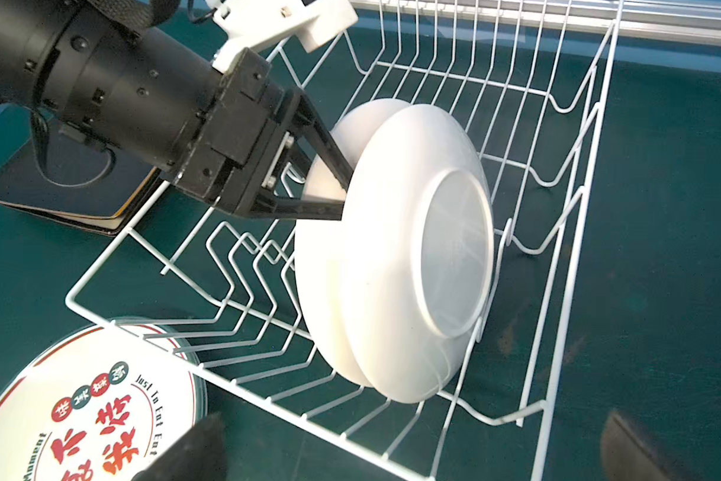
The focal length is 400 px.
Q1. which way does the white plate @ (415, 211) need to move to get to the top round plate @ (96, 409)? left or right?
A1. left

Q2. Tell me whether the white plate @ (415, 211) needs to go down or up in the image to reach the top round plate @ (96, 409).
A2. down

